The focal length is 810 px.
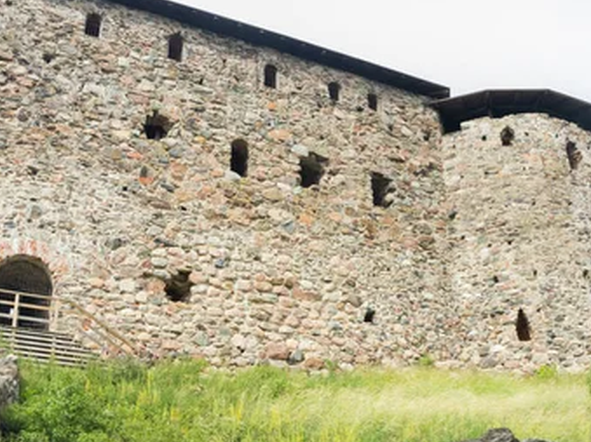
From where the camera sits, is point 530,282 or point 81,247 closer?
point 81,247

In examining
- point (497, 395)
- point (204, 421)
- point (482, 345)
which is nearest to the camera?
point (204, 421)

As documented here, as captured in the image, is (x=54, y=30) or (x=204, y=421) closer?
(x=204, y=421)

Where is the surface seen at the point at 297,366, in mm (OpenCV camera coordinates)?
(39, 2977, 16455)

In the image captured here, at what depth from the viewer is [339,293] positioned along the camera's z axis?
17.7 metres

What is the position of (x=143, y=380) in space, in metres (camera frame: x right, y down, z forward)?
(-2.57, 2.71, 13.75)

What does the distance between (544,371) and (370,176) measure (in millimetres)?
6096

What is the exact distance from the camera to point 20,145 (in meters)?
15.5

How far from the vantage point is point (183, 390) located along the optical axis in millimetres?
13227

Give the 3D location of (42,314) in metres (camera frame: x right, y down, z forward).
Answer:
(-4.66, 1.73, 15.07)

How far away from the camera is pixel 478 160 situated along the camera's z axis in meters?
20.8

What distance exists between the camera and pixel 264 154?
18147 mm

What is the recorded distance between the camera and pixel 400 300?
1863cm

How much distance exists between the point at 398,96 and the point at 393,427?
1194 cm

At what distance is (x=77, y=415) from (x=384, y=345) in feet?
29.8

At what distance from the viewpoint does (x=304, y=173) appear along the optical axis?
1899cm

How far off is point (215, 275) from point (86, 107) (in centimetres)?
426

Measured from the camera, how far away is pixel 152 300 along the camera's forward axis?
15542 mm

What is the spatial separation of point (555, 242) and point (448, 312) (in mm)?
3054

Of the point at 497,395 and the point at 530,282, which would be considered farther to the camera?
the point at 530,282

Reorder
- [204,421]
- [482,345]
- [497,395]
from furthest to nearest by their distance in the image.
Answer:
[482,345], [497,395], [204,421]

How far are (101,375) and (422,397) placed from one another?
5.62 m

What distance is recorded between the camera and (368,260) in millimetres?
18552
